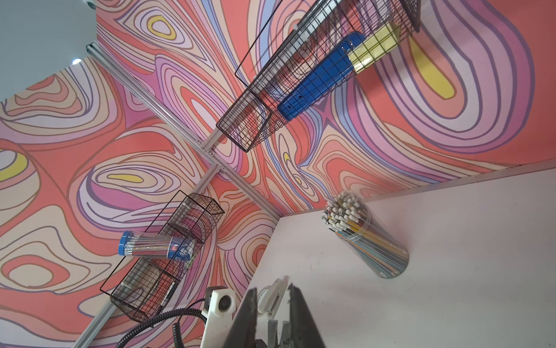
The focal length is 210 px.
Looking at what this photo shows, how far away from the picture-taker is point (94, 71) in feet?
2.351

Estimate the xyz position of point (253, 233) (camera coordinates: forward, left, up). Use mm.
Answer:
(929, 109, -248)

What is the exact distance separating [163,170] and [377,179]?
0.725 meters

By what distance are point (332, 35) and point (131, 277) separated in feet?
2.593

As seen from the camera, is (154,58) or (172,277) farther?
(154,58)

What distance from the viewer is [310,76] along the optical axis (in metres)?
0.317

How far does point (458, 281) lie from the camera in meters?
0.362

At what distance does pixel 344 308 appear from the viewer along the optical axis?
0.478 meters

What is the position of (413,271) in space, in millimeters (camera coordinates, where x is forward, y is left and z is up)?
(423, -274, -184)

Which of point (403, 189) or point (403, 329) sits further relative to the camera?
point (403, 189)

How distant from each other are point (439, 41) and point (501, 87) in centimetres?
13.0

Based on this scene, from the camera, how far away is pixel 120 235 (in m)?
0.645

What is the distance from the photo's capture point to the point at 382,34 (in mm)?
236

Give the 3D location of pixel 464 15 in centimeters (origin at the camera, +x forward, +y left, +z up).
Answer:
(33.9, -29.2, 23.0)

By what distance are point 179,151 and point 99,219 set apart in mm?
328

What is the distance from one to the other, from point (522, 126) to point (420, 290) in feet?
1.103

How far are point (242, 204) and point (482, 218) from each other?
76.3cm

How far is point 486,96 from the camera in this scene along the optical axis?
0.390 m

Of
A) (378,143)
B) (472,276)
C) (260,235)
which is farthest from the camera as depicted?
(260,235)

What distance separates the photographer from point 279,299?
0.635 meters

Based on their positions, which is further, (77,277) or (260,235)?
(260,235)

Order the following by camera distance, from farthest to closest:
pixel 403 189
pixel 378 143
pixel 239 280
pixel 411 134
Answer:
pixel 239 280, pixel 403 189, pixel 378 143, pixel 411 134

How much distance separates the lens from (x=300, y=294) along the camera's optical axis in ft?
0.292
